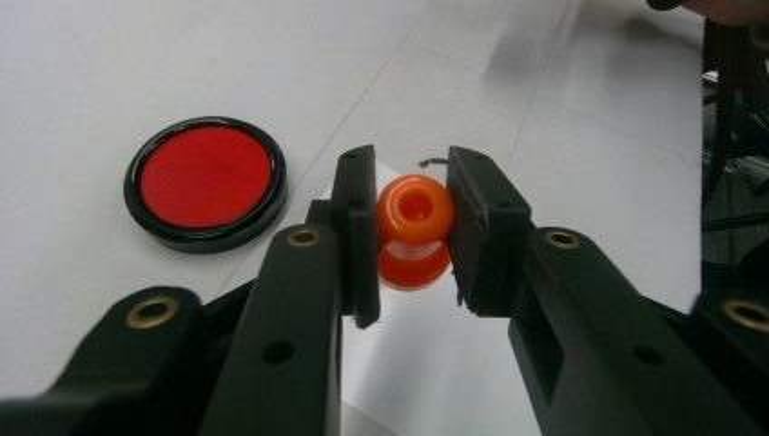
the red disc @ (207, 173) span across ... 5.5 cm
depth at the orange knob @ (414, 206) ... 10.4 cm
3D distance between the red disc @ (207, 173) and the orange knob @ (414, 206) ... 11.4 cm
